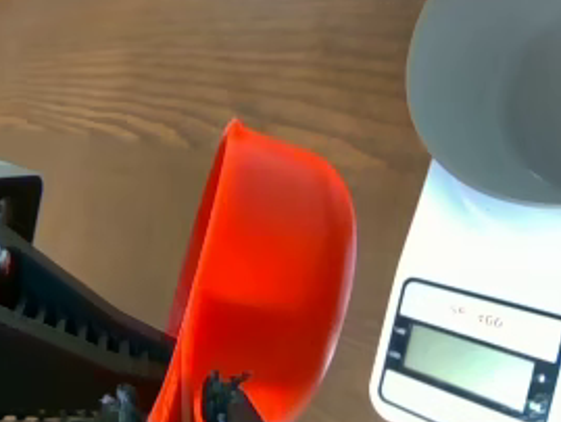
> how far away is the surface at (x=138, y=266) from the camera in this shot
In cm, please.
46.4 centimetres
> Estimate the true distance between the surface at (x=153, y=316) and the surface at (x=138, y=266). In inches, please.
1.7 inches
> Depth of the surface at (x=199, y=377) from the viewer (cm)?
11.4 centimetres
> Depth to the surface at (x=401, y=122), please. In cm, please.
36.2 centimetres
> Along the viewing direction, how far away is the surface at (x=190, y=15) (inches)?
20.2 inches
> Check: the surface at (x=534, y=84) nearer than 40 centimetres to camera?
yep
